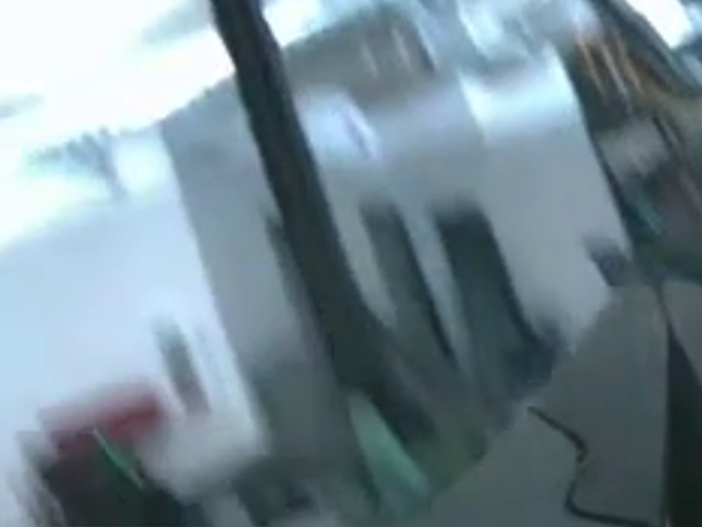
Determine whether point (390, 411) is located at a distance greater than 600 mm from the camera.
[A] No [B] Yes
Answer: [B]
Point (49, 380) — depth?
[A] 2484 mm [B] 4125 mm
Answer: [B]
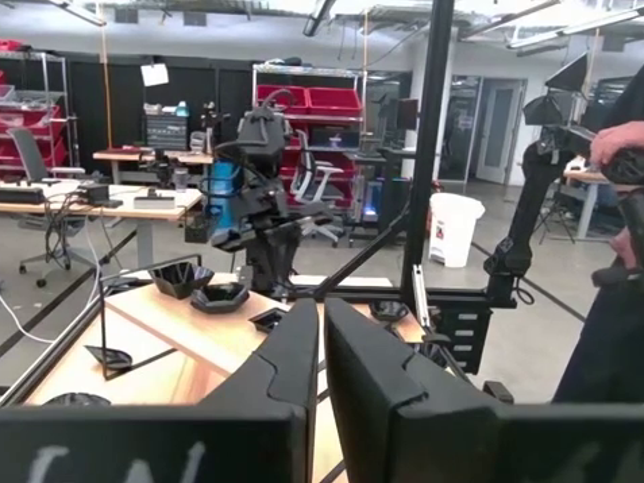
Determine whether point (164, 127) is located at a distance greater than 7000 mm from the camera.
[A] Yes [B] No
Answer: [B]
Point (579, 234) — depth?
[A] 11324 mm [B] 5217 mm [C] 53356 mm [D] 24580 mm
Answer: [B]
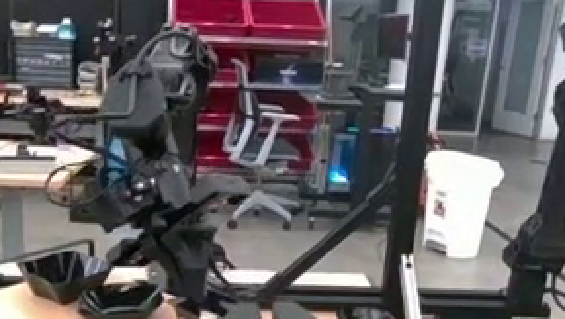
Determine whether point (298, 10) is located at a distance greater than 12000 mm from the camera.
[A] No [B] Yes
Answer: [A]
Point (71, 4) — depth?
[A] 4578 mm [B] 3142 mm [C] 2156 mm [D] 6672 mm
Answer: [A]
